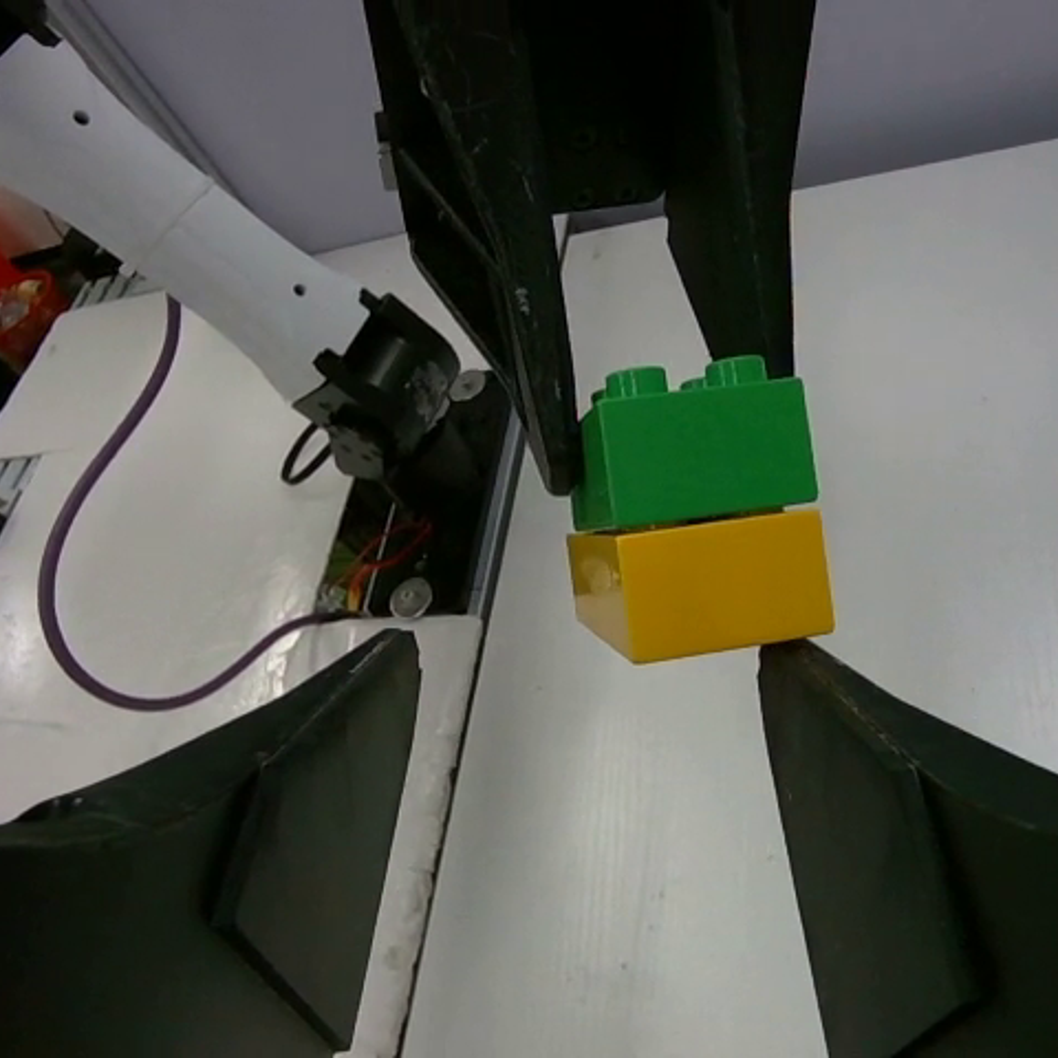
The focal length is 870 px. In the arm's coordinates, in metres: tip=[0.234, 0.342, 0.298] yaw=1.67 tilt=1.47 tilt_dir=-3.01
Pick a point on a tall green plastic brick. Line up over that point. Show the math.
Tall green plastic brick: pixel (708, 450)
Going straight down, the gripper lands at: (796, 941)
Offset right in the image: about 0.029 m, ignoring height (the point only appears left of the landing spot because of the viewpoint)
Offset up in the image: about 0.014 m
Image right, in the arm's axes = (cos(yaw), sin(yaw)) = (cos(1.67), sin(1.67)) = (-0.099, 0.995)
Image up, in the arm's axes = (-sin(yaw), cos(yaw)) = (-0.995, -0.099)
Move = offset right * image right + offset up * image up = 0.029 * (-0.099, 0.995) + 0.014 * (-0.995, -0.099) = (-0.017, 0.027) m
Goal = tip + move = (0.234, 0.342) + (-0.017, 0.027) = (0.217, 0.369) m
Distance to move = sqrt((-0.017)^2 + 0.027^2) = 0.032 m
Lined up before moving (within 0.02 m)? 0.032 >= 0.02, so no
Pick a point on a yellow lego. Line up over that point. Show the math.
Yellow lego: pixel (737, 583)
Going straight down, the gripper lands at: (796, 941)
Offset right in the image: about 0.029 m, ignoring height (the point only appears left of the landing spot because of the viewpoint)
Offset up in the image: about -0.003 m
Image right, in the arm's axes = (cos(yaw), sin(yaw)) = (cos(1.67), sin(1.67)) = (-0.099, 0.995)
Image up, in the arm's axes = (-sin(yaw), cos(yaw)) = (-0.995, -0.099)
Move = offset right * image right + offset up * image up = 0.029 * (-0.099, 0.995) + (-0.003) * (-0.995, -0.099) = (0.000, 0.029) m
Goal = tip + move = (0.234, 0.342) + (0.000, 0.029) = (0.234, 0.371) m
Distance to move = sqrt(0.000^2 + 0.029^2) = 0.029 m
Lined up before moving (within 0.02 m)? 0.029 >= 0.02, so no
